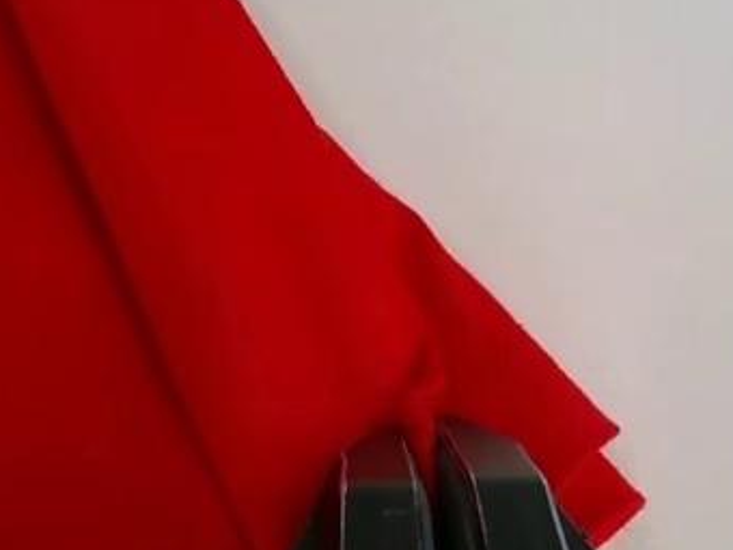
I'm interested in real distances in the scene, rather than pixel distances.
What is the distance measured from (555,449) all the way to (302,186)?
0.155ft

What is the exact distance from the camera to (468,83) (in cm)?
14.7

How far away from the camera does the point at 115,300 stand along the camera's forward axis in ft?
0.360

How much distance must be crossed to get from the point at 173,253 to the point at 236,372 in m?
0.019

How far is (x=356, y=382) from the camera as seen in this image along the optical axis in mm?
99

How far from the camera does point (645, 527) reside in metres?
0.101

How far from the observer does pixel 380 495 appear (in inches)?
2.84

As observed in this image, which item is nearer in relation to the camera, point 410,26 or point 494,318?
point 494,318

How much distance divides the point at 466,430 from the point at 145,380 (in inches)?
1.63

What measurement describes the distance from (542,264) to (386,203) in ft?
0.083

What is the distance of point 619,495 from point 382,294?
4.0cm

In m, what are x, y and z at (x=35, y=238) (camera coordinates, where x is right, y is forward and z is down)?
(-0.045, 0.115, -0.005)

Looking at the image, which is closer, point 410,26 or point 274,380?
point 274,380

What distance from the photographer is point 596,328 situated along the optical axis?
0.385 feet

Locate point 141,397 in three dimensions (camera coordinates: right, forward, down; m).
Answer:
(-0.028, 0.103, 0.015)

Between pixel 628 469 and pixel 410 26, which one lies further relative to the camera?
pixel 410 26

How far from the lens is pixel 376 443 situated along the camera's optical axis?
0.085 m

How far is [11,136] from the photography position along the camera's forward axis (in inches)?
4.86

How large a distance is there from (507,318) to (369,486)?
39 mm

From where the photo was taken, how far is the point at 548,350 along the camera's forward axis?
0.112 meters

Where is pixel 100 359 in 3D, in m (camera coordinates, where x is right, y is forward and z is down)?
(-0.033, 0.106, 0.011)
